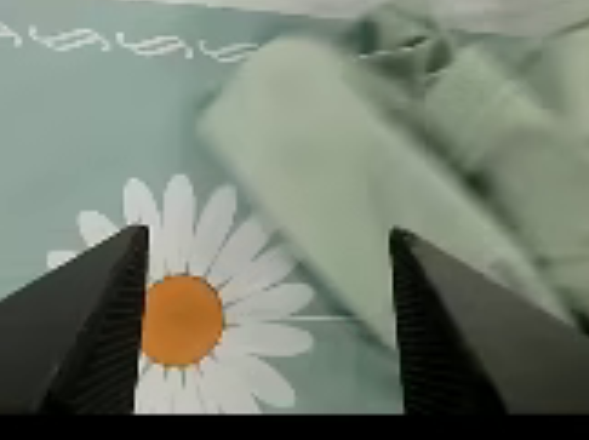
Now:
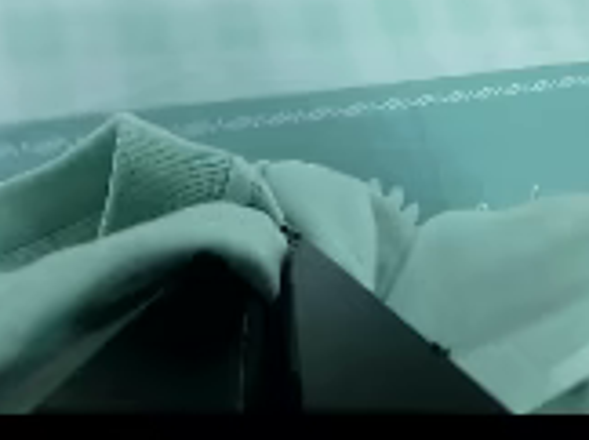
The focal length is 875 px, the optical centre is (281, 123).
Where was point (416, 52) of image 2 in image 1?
out of view
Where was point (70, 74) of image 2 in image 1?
out of view
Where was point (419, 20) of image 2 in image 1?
out of view
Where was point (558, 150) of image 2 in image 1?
out of view
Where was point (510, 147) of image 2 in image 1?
out of view
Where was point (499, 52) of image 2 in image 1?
out of view
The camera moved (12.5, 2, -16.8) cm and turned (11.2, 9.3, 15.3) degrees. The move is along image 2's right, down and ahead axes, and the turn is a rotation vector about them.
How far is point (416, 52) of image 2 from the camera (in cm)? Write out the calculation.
Match in image 1: out of view, so can't triangulate
Estimated depth ≈ 72.7 cm
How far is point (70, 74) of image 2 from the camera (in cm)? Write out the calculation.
Match in image 1: out of view, so can't triangulate
Estimated depth ≈ 58.7 cm
